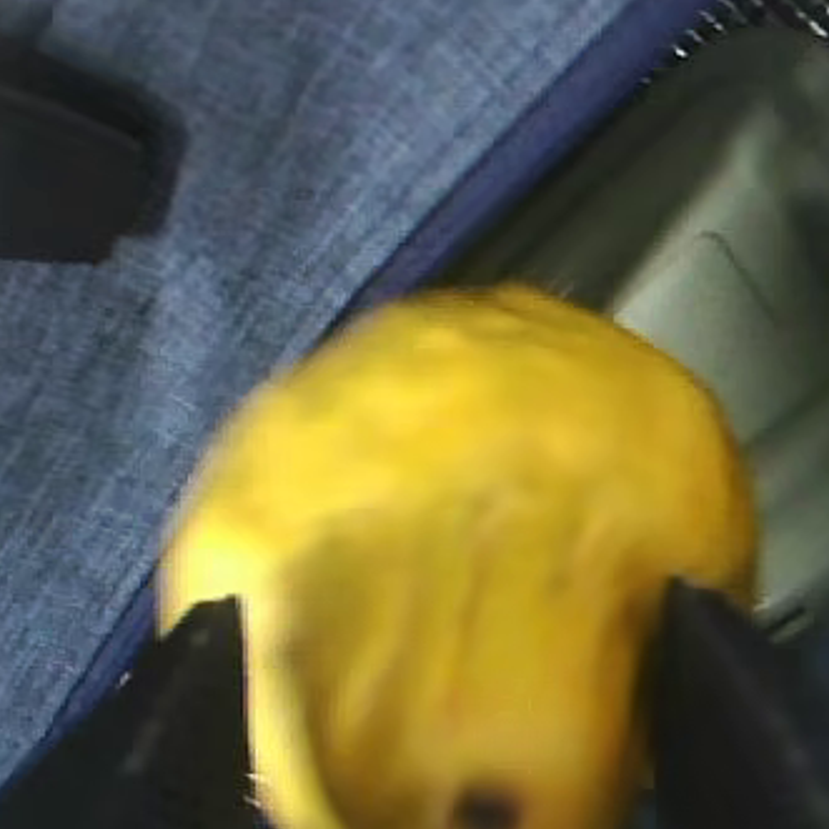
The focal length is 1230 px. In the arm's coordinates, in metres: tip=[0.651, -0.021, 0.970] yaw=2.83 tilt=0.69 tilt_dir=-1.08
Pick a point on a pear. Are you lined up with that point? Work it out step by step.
Pear: at (467, 594)
Going straight down, the gripper lands at: (447, 680)
Offset right in the picture: about 0.009 m
Offset up in the picture: about 0.009 m
Picture right, in the arm's axes = (cos(yaw), sin(yaw)) = (cos(2.83), sin(2.83)) = (-0.952, 0.307)
Picture up, in the arm's axes = (-sin(yaw), cos(yaw)) = (-0.307, -0.952)
Move = offset right * picture right + offset up * picture up = 0.009 * (-0.952, 0.307) + 0.009 * (-0.307, -0.952) = (-0.011, -0.006) m
Goal = tip + move = (0.651, -0.021) + (-0.011, -0.006) = (0.640, -0.027) m
Distance to move = sqrt((-0.011)^2 + (-0.006)^2) = 0.013 m
Lined up (within 0.02 m)? 0.013 < 0.02, so yes
